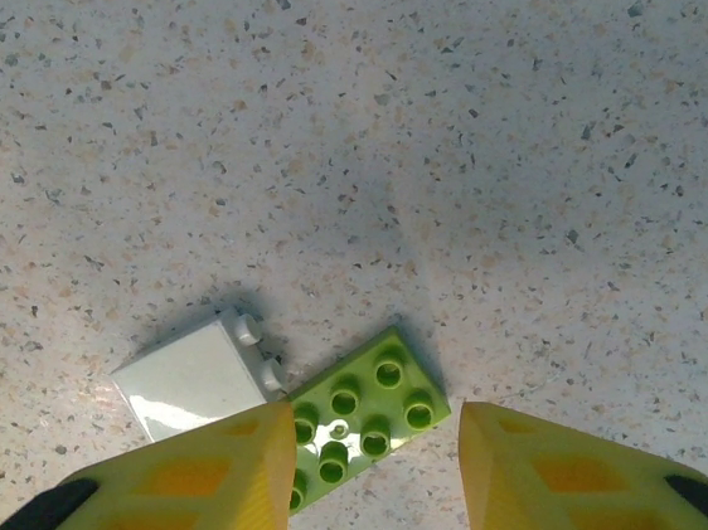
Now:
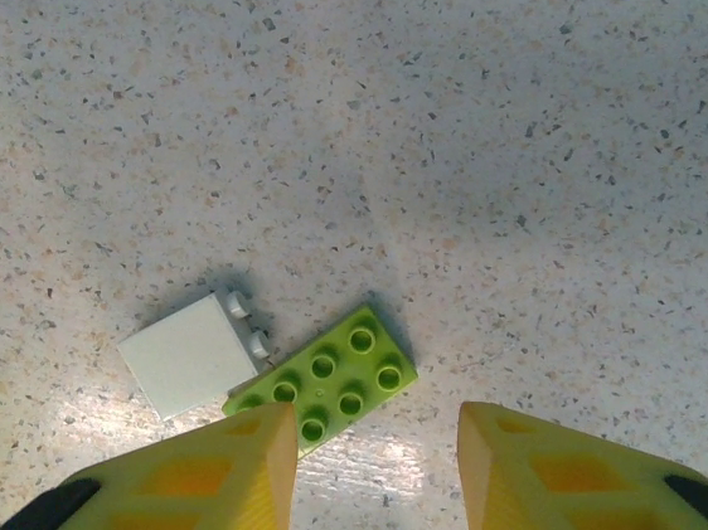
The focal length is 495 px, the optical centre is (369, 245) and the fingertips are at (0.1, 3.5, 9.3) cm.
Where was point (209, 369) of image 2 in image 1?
[216, 401]
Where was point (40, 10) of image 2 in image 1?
out of view
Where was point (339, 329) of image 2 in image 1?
[363, 359]
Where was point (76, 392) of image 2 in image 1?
[67, 419]
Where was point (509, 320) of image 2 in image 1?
[554, 348]
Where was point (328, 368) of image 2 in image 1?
[350, 403]
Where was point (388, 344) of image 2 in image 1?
[418, 376]
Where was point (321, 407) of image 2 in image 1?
[342, 446]
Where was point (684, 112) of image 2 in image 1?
out of view
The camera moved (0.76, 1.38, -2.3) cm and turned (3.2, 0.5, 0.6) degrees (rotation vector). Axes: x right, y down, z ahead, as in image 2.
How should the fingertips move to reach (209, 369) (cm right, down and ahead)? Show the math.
Match in image 1: (216, 401)
Lens distortion: small
Without the rotation = (216, 401) rotated by (-3.2, -0.5, -0.6) degrees = (210, 434)
Shift in y = 434 - 369 = 65 px
Pixels from centre = 434 - 245 = 189 px
Depth = (focal length * move down - pixels from centre * move ahead) / shift = (495 * 1.38 - 189 * (-2.3)) / 65 = (683.1 - (-434.7)) / 65 = 1117.8 / 65 = 17.2 cm
Right of the camera = (x - centre x) * depth / focal length = (209 - 369) * 17.2 / 495 = -5.6 cm
Down from the camera = (y - centre y) * depth / focal length = (369 - 245) * 17.2 / 495 = 4.3 cm
Offset = (right, down, depth) - fingertips = (-5.6, 4.3, 17.2) - (0.1, 3.5, 9.3) = (-5.7, 0.8, 7.9) cm
Would the fingertips close on that exact spot? no
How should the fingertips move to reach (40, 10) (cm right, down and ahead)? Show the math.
Match in image 1: out of view, so can't triangulate
Depth by eye ~ 16.9 cm
Right of the camera ~ -11.4 cm
Down from the camera ~ -8.1 cm
Offset = (right, down, depth) - fingertips = (-11.4, -8.1, 16.9) - (0.1, 3.5, 9.3) = (-11.5, -11.6, 7.6) cm
Would the fingertips close on that exact spot? no
